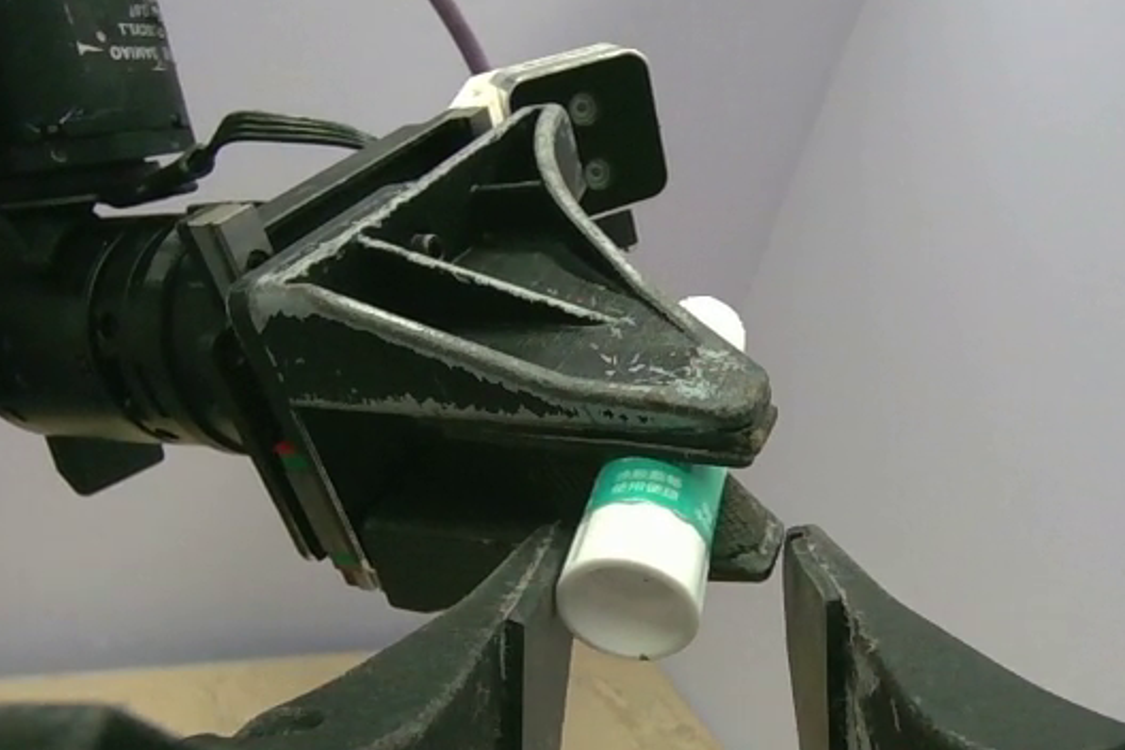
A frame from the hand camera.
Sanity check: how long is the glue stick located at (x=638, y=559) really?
Approximately 3 cm.
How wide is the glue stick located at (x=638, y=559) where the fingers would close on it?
Approximately 2 cm.
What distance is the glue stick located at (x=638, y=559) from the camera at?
Approximately 12 cm.
